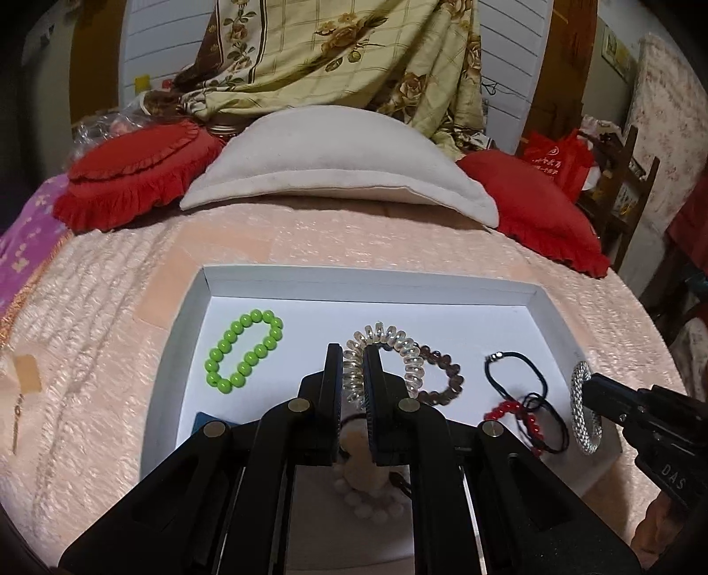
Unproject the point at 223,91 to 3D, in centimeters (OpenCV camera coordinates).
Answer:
(-37.3, -58.6, 58.1)

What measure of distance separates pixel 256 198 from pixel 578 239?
1.817 feet

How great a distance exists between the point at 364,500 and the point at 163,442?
121 millimetres

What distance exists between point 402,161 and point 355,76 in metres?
0.52

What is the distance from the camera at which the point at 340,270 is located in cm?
21.7

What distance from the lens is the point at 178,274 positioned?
0.22 meters

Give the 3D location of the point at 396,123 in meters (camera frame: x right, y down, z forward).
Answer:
(0.074, -0.265, 0.372)

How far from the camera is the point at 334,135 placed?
0.32 meters

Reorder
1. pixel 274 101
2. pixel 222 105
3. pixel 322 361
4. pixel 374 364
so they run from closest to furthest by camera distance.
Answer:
pixel 374 364, pixel 322 361, pixel 222 105, pixel 274 101

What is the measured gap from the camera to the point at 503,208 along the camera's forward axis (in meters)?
0.41

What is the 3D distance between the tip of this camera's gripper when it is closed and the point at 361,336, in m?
0.02

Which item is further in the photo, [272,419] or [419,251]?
[419,251]

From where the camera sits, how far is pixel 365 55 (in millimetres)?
583

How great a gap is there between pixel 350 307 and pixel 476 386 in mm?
125

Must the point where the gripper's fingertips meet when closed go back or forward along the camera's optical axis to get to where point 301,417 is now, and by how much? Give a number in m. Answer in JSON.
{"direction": "back", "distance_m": 0.054}

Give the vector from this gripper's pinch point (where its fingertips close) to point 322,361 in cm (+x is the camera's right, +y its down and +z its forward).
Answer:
(-1.9, 1.7, 6.0)

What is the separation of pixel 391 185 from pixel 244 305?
0.22 m

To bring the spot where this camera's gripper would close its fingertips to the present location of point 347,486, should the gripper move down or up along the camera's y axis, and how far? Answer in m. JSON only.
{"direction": "down", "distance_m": 0.078}

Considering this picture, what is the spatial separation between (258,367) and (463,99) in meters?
1.01

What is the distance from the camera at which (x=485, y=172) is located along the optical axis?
45.6 cm

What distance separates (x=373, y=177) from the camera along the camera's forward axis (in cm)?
31.3

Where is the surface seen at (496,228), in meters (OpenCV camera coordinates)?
(0.243, -0.102, 0.400)

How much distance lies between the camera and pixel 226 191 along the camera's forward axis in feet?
0.97

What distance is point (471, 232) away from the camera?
35.7 centimetres

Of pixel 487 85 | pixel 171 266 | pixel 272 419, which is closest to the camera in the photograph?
pixel 272 419

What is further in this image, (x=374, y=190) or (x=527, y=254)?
(x=527, y=254)

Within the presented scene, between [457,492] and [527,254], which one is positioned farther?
[527,254]
